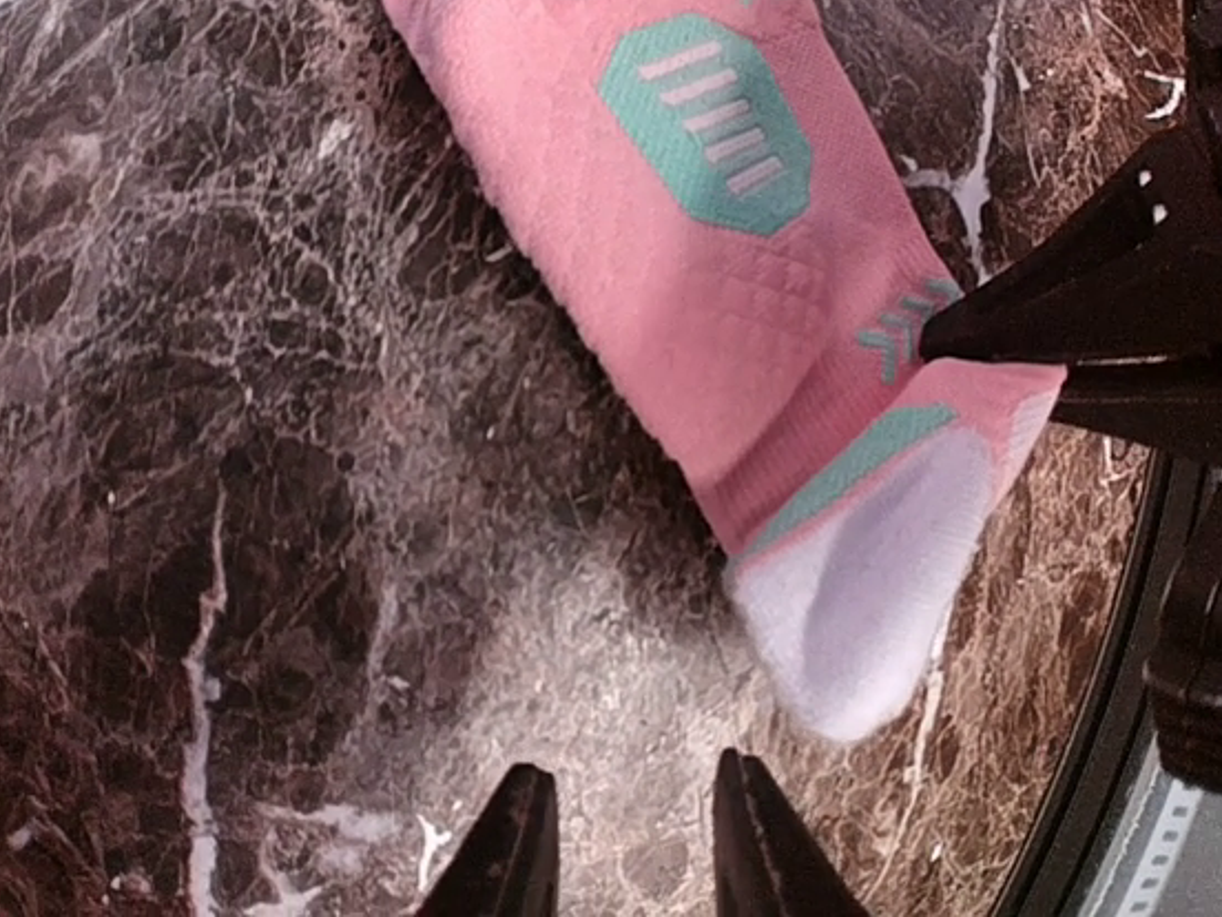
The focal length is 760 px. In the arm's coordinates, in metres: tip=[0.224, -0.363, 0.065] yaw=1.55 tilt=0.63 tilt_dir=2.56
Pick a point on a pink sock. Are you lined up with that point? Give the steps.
Pink sock: at (665, 129)
Spot straight below the gripper: (538, 691)
Gap right in the picture ≈ 0.020 m
Gap up in the picture ≈ 0.107 m
Picture right, in the arm's axes = (cos(yaw), sin(yaw)) = (cos(1.55), sin(1.55)) = (0.021, 1.000)
Picture up, in the arm's axes = (-sin(yaw), cos(yaw)) = (-1.000, 0.021)
Move = gap right × picture right + gap up × picture up = 0.020 × (0.021, 1.000) + 0.107 × (-1.000, 0.021) = (-0.107, 0.022) m
Target = tip + move = (0.224, -0.363) + (-0.107, 0.022) = (0.117, -0.341) m
Distance to move = √((-0.107)² + 0.022²) = 0.109 m
Lined up (within 0.02 m)? 0.109 ≥ 0.02, so no
